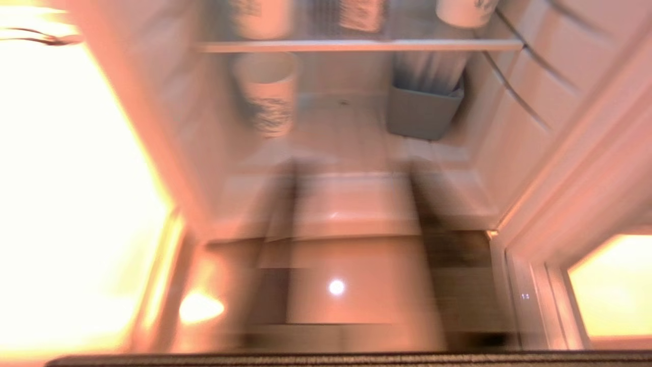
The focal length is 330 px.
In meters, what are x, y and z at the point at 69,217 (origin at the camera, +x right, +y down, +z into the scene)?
(-0.330, 0.041, 0.420)

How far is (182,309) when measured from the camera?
13.84 inches

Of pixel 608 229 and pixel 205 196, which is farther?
pixel 205 196

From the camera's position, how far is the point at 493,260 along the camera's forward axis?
367 millimetres

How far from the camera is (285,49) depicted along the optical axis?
296mm

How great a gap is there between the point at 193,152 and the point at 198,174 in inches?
0.98

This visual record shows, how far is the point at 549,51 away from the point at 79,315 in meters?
0.506

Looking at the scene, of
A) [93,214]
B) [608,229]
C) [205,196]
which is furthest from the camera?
[93,214]

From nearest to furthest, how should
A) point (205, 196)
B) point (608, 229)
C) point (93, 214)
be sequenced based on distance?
point (608, 229)
point (205, 196)
point (93, 214)

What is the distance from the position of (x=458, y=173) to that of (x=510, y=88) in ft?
0.372

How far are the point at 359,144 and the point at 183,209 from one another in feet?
0.727

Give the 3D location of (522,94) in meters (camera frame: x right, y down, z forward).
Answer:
(0.178, -0.083, 0.301)

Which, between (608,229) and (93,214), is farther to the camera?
(93,214)

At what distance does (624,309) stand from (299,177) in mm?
381

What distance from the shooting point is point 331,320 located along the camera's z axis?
0.345 metres

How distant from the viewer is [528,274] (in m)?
0.333

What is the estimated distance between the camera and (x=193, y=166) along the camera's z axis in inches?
11.90

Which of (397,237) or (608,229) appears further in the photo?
(397,237)

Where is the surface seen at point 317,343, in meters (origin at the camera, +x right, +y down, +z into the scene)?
(-0.011, 0.159, 0.333)

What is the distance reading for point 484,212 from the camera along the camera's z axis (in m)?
0.366

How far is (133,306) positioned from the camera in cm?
32.6

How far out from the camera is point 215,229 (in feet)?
1.182

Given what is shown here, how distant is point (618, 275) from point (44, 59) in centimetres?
99.6
